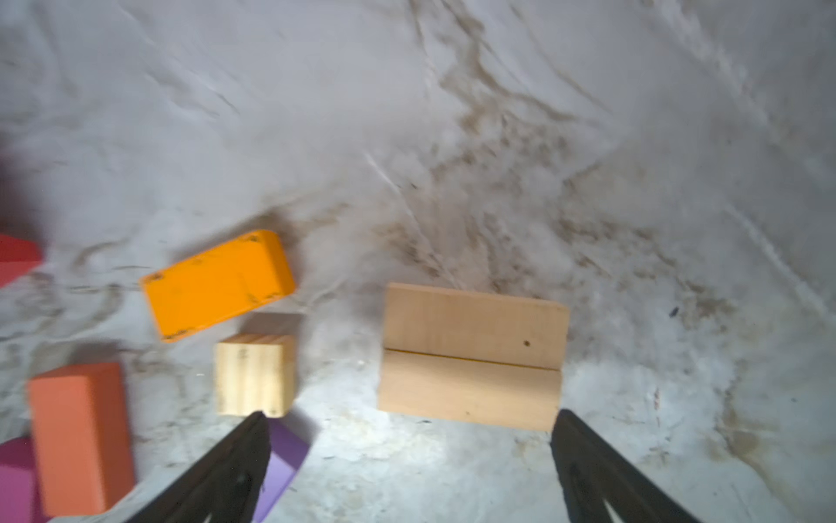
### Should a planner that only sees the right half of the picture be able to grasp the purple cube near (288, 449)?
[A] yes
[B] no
[B]

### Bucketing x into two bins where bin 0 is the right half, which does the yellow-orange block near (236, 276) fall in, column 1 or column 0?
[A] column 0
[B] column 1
[B]

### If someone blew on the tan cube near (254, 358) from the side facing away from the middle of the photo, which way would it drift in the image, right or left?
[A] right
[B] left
[A]

